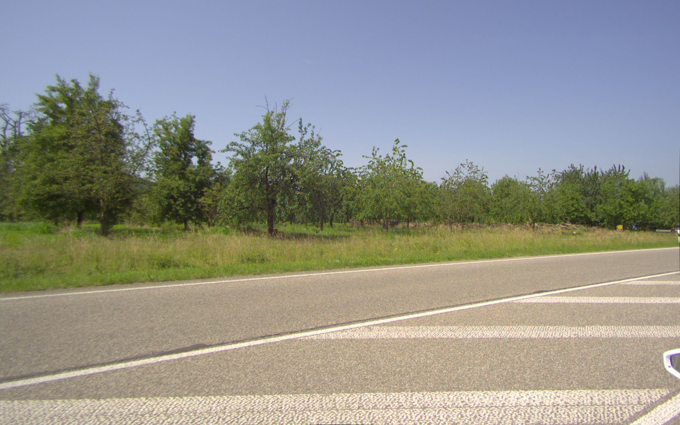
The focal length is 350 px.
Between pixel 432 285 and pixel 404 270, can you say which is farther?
pixel 404 270

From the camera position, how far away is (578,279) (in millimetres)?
8565

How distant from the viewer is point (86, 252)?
9387 millimetres

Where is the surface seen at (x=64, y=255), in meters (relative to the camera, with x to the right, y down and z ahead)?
(-7.55, 1.04, 9.45)

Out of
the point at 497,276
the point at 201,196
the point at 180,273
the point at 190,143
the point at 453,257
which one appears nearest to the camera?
the point at 180,273

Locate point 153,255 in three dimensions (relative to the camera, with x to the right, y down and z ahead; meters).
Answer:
(-5.23, 1.07, 9.66)

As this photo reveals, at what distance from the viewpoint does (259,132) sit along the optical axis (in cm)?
1747

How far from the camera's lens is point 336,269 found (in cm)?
928

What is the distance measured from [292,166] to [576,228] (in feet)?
111

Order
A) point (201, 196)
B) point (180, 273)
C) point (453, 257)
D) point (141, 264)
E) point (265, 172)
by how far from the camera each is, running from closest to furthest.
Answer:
point (180, 273), point (141, 264), point (453, 257), point (265, 172), point (201, 196)

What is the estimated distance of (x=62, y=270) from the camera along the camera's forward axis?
874 cm

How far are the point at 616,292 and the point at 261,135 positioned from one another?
594 inches

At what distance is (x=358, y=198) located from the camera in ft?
78.3

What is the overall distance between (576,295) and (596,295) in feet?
1.64

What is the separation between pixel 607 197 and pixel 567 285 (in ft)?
144

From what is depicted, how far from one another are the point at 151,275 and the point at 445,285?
644cm

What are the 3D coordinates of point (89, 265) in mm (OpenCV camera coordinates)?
(-6346, 1226, 8746)

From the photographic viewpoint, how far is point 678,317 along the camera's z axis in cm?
533

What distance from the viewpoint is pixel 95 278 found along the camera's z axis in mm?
7334

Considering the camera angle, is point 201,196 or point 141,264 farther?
point 201,196

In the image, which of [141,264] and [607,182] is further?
[607,182]

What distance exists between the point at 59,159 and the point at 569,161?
196ft

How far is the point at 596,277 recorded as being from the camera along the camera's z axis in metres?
8.84
